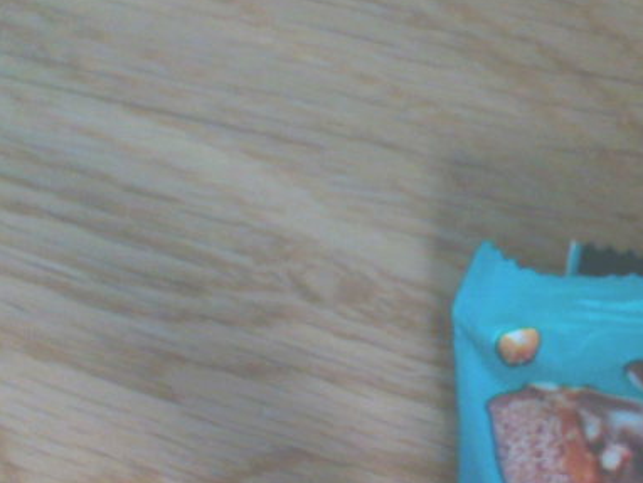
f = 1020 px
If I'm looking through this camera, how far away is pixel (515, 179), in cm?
~14 cm
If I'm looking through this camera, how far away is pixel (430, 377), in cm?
~14 cm
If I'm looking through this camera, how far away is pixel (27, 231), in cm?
~14 cm
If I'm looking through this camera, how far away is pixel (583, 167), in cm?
~14 cm
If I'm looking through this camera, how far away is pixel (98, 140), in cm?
~14 cm
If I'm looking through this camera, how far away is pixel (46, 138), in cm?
~14 cm
